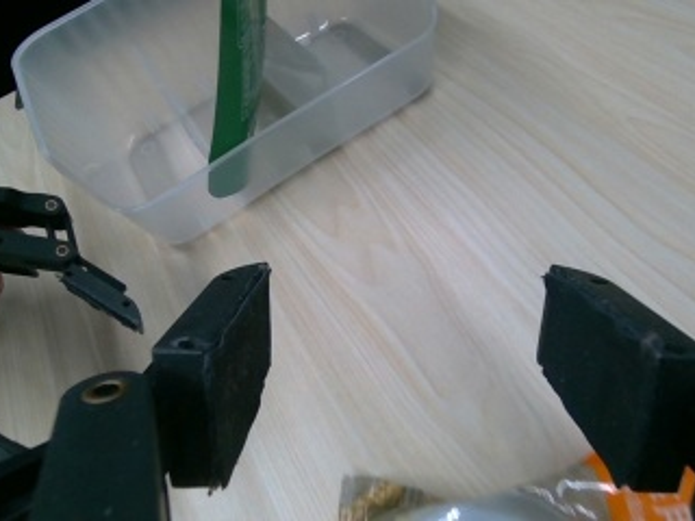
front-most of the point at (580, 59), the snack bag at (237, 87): snack bag at (237, 87)
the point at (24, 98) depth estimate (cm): 27.2
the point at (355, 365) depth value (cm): 23.9
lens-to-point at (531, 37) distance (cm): 33.1
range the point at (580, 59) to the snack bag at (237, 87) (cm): 22.8
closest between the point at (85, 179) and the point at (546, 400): point at (546, 400)
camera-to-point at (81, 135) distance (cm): 31.5
